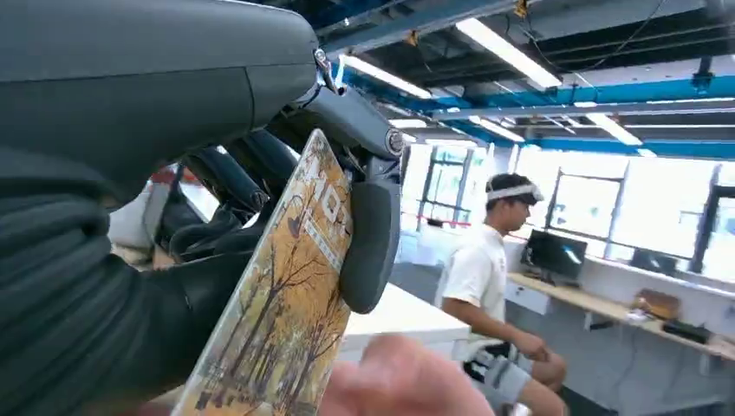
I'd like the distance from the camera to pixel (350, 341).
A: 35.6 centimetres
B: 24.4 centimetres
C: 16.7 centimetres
A
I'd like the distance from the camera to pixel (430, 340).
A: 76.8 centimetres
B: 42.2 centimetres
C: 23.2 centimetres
B
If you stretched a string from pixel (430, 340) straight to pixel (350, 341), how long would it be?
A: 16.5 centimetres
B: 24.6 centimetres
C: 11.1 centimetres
C
